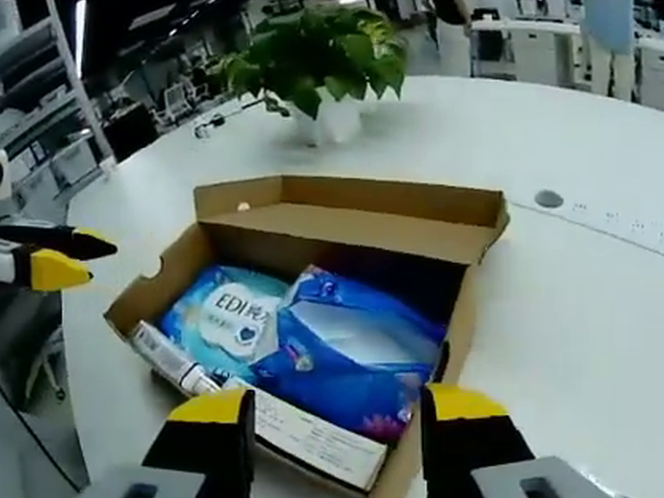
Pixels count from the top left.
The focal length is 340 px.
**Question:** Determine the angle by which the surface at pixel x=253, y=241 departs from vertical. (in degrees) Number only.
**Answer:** 8

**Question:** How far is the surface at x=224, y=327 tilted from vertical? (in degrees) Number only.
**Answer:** 84

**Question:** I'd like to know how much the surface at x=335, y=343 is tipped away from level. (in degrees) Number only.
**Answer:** 13

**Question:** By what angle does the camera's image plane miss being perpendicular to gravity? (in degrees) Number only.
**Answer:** 53

